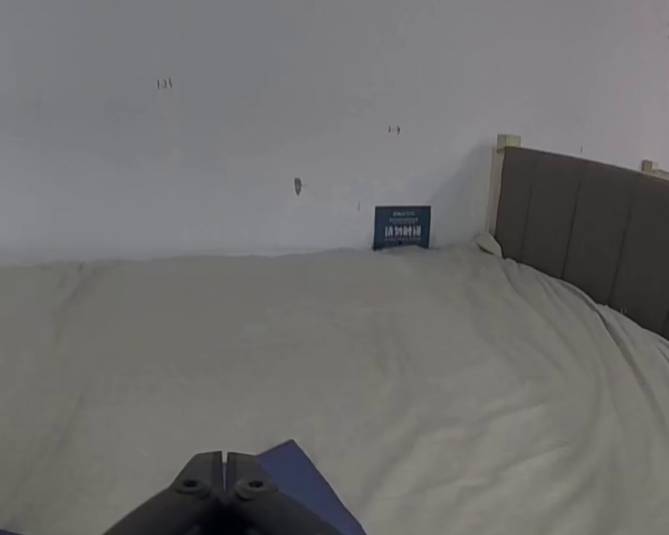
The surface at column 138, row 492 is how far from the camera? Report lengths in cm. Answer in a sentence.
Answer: Measured from the camera, the surface at column 138, row 492 is 33.3 centimeters away.
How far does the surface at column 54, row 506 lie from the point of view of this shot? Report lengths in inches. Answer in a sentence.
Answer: From the viewpoint of this photo, the surface at column 54, row 506 is 11.4 inches away.
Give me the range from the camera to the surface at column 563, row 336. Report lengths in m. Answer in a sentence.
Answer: The z-distance from the camera to the surface at column 563, row 336 is 0.670 meters.
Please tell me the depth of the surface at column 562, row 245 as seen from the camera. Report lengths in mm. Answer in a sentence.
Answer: The camera is separated from the surface at column 562, row 245 by 895 millimeters.
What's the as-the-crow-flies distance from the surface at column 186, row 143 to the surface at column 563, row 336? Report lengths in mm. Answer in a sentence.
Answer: The direct distance between the surface at column 186, row 143 and the surface at column 563, row 336 works out to 938 millimeters.
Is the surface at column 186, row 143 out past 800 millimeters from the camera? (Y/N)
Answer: Y
